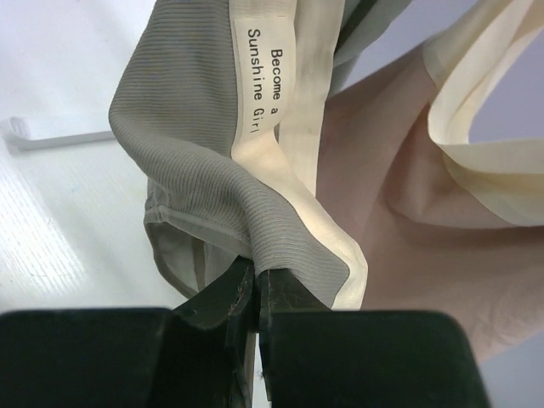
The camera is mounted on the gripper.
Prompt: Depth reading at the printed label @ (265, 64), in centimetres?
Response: approximately 15.5 cm

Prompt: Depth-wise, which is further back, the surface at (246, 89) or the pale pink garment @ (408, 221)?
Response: the pale pink garment @ (408, 221)

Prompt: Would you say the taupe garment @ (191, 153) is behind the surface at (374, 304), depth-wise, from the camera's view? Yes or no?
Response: no

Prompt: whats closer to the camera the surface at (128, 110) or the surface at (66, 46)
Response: the surface at (128, 110)

